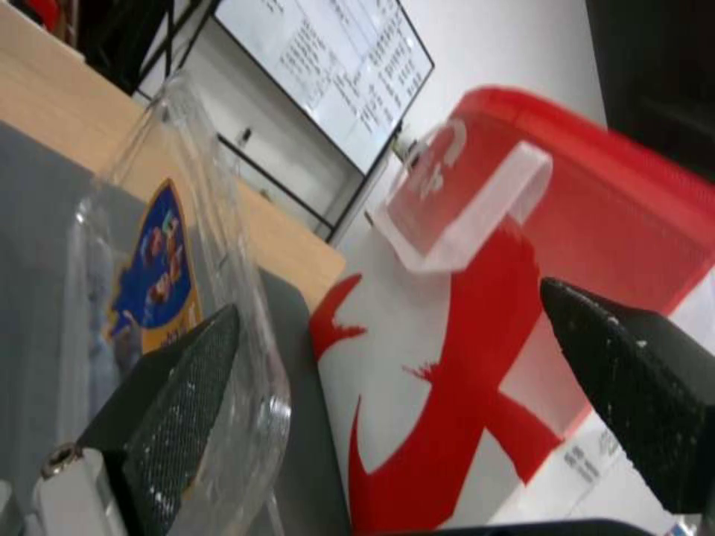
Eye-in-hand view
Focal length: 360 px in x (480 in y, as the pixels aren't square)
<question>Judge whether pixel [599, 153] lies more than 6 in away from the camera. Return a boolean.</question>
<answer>True</answer>
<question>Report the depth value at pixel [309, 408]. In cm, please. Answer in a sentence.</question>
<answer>The depth of pixel [309, 408] is 34.7 cm.</answer>
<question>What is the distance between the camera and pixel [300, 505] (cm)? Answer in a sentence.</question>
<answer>Pixel [300, 505] is at a depth of 25.9 cm.</answer>
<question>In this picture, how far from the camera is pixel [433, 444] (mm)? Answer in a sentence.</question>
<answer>Measured from the camera, pixel [433, 444] is 239 mm away.</answer>
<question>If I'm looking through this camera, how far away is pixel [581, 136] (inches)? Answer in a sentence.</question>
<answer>Looking through the camera, pixel [581, 136] is about 9.0 in away.</answer>
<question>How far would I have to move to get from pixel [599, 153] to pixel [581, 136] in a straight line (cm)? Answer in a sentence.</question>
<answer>Measured point to point, pixel [599, 153] and pixel [581, 136] are 1.6 cm apart.</answer>
